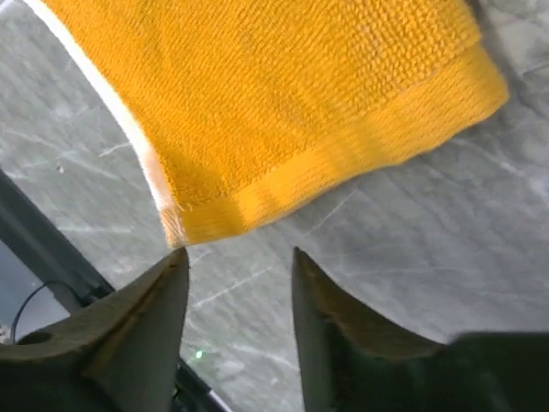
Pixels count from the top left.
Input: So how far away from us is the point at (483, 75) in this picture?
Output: About 0.099 metres
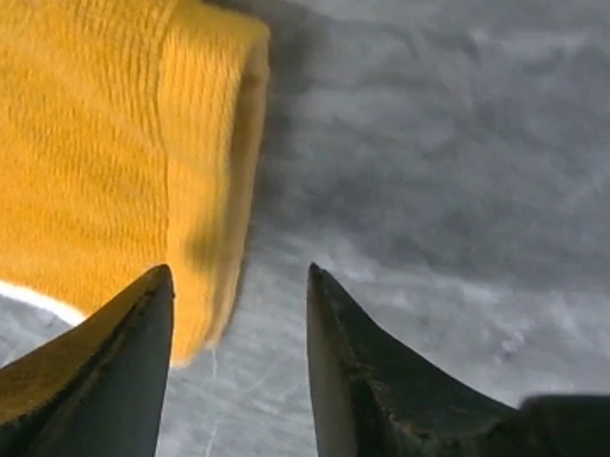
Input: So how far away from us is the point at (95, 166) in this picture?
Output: About 0.144 metres
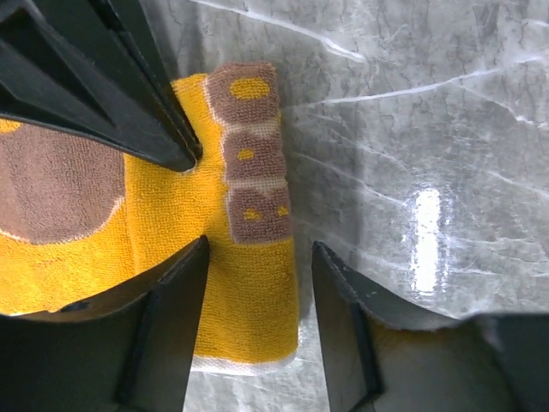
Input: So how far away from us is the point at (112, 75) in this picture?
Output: About 0.116 metres
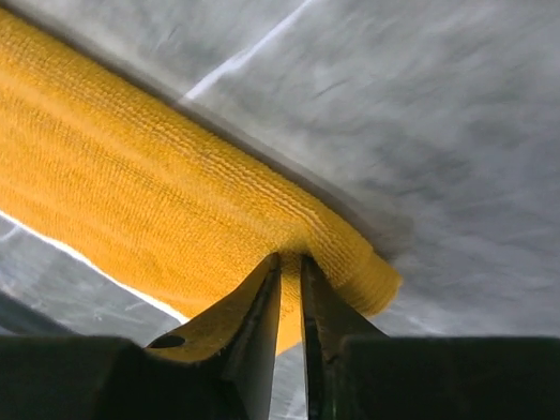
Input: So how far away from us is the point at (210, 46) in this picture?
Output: About 0.102 metres
